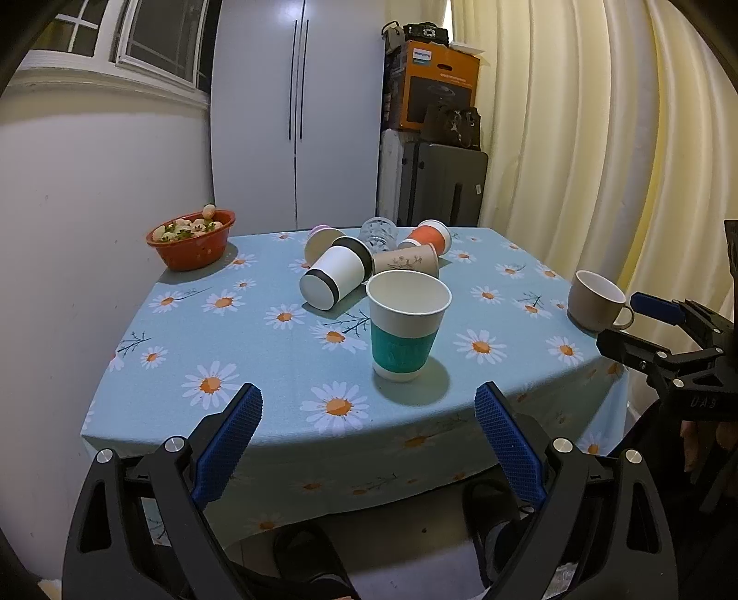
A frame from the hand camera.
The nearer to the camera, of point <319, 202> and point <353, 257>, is point <353, 257>.
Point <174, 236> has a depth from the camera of 38 cm.
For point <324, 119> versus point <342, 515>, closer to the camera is point <342, 515>.
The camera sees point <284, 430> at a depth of 22 cm.
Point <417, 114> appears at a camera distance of 122 cm.
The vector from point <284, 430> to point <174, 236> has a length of 37 cm.
